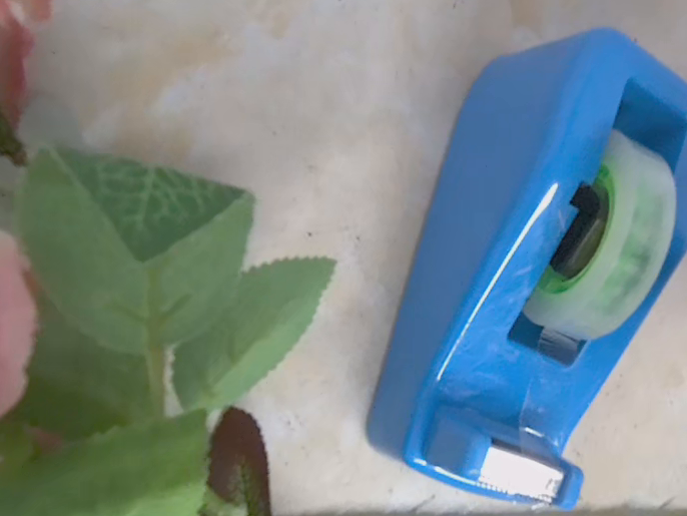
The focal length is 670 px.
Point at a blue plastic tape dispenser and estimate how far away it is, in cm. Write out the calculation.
Position in the image: (574, 179)
Edges: (470, 491), (622, 35)
Size in pixels = sqrt((622 - 470)^2 + (491 - 35)^2) = 481 px
Real size ≈ 10.9 cm
Distance from the camera = focal length * real size / size in pixels = 670 * 10.9 / 481 = 15.2 cm
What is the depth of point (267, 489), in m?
0.173
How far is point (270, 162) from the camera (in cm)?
17.2
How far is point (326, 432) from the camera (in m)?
0.185
